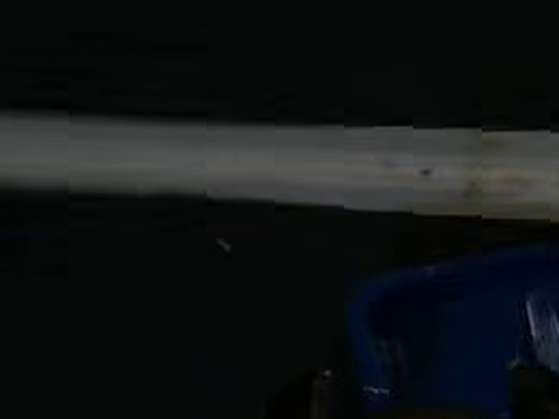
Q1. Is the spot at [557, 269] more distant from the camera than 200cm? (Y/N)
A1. N

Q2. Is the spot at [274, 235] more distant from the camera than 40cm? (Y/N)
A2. Y

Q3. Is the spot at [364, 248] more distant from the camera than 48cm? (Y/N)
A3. Y

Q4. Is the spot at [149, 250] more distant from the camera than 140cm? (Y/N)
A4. N

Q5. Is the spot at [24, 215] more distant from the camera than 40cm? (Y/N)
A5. Y

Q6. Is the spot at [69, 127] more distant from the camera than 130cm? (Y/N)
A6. N

